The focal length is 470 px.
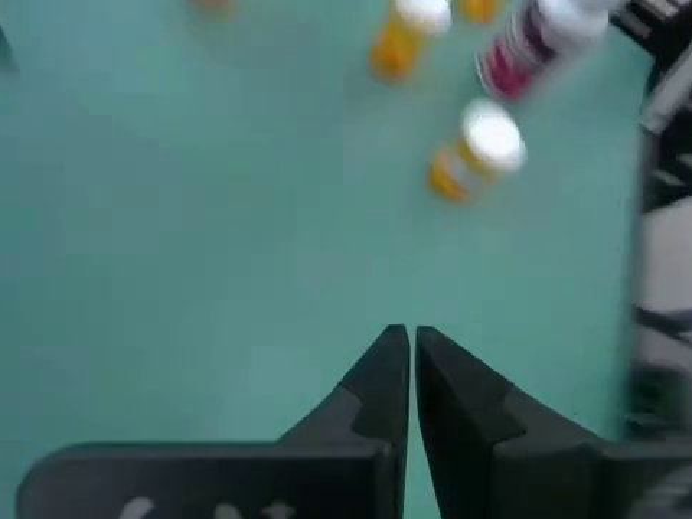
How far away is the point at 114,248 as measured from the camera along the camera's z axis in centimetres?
27.0

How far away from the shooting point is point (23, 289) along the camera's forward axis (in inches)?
9.81

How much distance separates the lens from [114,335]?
257 millimetres

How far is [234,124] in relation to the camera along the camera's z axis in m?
0.322

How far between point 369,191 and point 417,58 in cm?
14.6

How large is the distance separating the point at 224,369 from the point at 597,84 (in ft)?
1.537

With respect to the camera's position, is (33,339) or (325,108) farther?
(325,108)

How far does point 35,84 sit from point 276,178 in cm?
14.9

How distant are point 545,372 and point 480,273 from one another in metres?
0.089

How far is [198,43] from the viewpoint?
13.07 inches

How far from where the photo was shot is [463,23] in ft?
1.437

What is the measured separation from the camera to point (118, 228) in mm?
275

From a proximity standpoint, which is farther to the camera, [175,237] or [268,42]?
[268,42]

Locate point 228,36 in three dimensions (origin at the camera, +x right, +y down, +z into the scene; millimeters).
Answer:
(-85, -161, 342)

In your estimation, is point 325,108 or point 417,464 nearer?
point 417,464

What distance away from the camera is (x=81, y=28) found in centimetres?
30.6

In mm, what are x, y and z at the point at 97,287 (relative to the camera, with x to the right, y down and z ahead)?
(-136, 15, 261)

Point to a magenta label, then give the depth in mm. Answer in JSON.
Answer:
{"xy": [531, 42], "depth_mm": 364}
